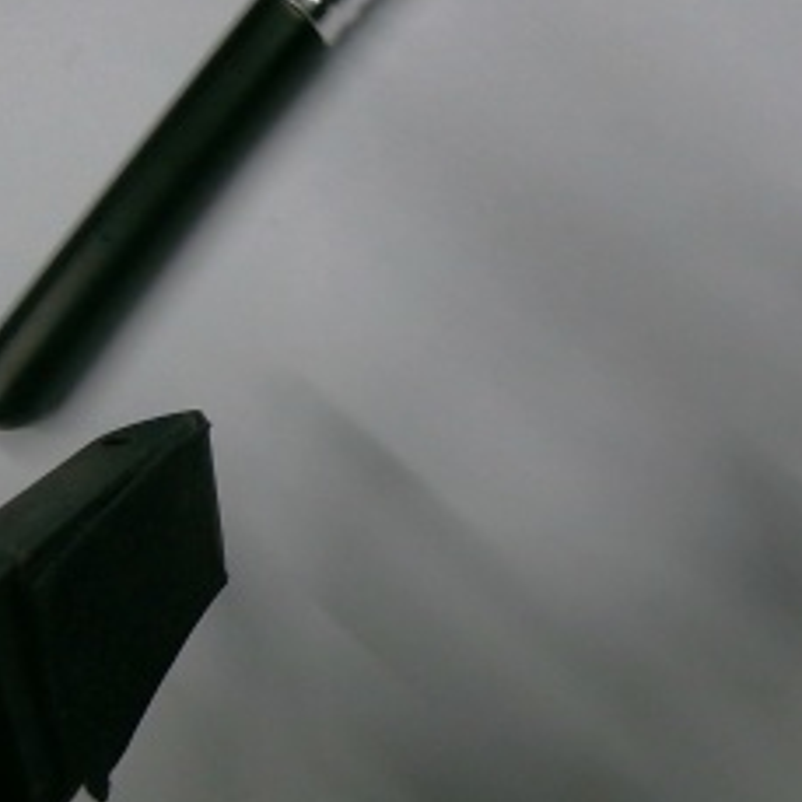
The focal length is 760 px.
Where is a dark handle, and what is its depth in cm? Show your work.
Pixel: (22, 372)
Edges: (105, 190), (174, 244)
Size in the image = sqrt((174 - 105)^2 + (244 - 190)^2) = 88 px
Physical size: about 1.2 cm
Distance from the camera = focal length * physical size / size in the image = 760 * 1.2 / 88 = 10.4 cm
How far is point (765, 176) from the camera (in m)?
0.120
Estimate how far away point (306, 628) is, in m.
0.114
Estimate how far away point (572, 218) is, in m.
0.119
